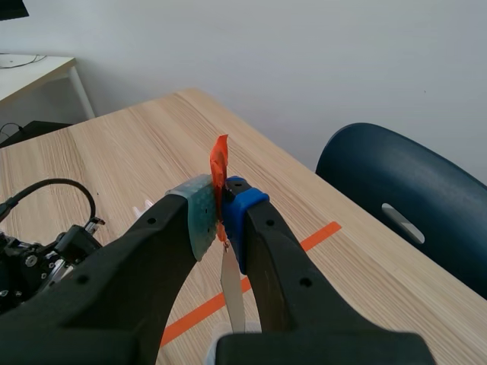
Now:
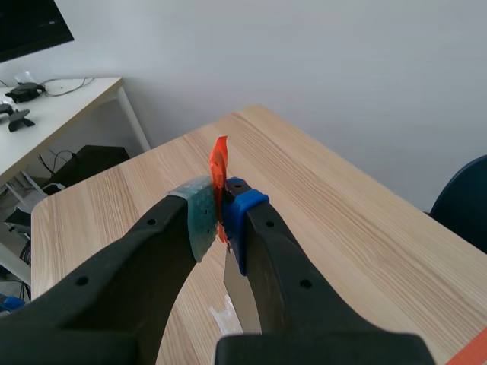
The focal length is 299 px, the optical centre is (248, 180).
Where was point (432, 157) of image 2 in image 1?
hidden
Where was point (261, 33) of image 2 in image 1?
[203, 29]
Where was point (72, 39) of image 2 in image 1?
[27, 15]
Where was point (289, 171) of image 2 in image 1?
[213, 137]
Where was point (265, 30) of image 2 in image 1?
[207, 27]
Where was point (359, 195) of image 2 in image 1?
[262, 154]
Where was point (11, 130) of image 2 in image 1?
out of view
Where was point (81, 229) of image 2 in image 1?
[31, 174]
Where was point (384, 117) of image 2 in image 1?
[304, 109]
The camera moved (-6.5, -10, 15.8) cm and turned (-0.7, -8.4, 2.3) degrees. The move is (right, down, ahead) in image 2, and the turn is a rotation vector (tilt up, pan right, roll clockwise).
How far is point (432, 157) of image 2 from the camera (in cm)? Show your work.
In image 1: hidden, so can't triangulate
Estimated depth ≈ 100.4 cm
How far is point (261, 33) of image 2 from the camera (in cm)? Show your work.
In image 1: (203, 29)
Lens distortion: small
With the camera's turn undone = (203, 29) rotated by (0.7, 8.4, -2.3) degrees = (241, 27)
Disparity in x = 241 − 261 = -20 px
Pixels from centre = 241 − 248 = -7 px
Depth = (focal length × move right − pixels from centre × move ahead) / disparity = (299 × (-6.5) − (-7) × 15.8) / (-20) = (-1943.5 − (-110.6)) / (-20) = -1832.9 / (-20) = 91.6 cm
